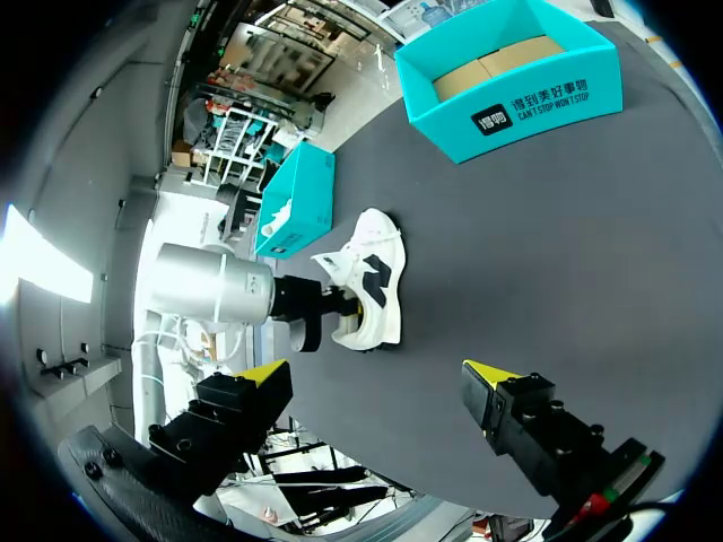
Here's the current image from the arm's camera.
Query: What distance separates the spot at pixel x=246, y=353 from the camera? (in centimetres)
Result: Somewhere near 138.3 centimetres.
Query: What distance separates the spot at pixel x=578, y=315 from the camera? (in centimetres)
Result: Somewhere near 22.6 centimetres.
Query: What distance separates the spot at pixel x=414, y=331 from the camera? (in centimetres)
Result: Somewhere near 42.9 centimetres.
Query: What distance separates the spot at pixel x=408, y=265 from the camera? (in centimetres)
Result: Somewhere near 45.8 centimetres.
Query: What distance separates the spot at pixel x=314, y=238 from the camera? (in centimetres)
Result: Somewhere near 74.1 centimetres.
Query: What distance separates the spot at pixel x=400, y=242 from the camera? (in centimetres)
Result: Somewhere near 46.0 centimetres.
